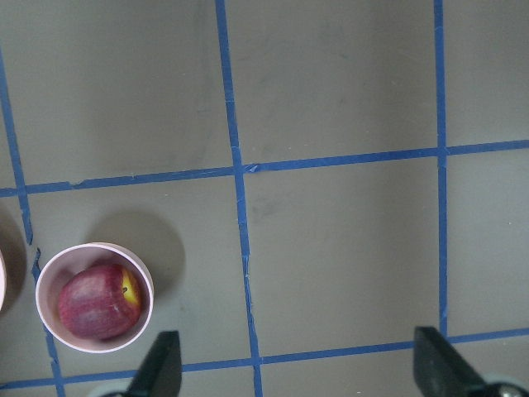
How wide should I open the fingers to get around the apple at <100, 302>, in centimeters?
8 cm
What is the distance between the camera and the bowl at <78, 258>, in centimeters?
42 cm
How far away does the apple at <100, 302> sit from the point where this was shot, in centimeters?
38 cm
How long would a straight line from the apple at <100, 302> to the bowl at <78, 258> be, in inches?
3 in
